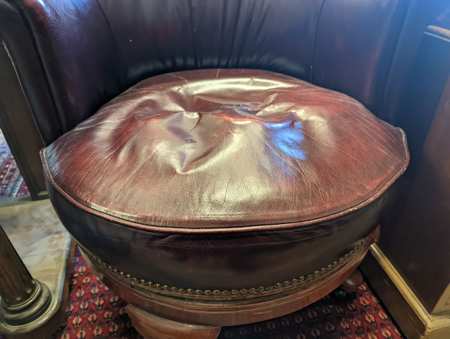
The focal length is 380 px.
Query: Work out how far the burgundy leather seat cushion at column 227, row 153 is from the spot at column 113, row 18. No need to be exact.
Result: ~43 centimetres
Query: Say whether the burgundy leather seat cushion at column 227, row 153 is located less than 100 centimetres from the camera that shot this. Return a boolean.
Result: true
Query: Straight-line distance, the spot at column 417, row 90 to the spot at column 447, row 217? No need to be exact.
Result: ~24 centimetres
Query: the spot at column 447, row 217 vs the spot at column 113, row 18, which is further away
Result: the spot at column 113, row 18
Query: depth from camera for the spot at column 417, row 90
No need to be exact.
Result: ~71 centimetres
Query: i need the depth for the spot at column 110, row 143
No need to be exact.
Result: ~60 centimetres
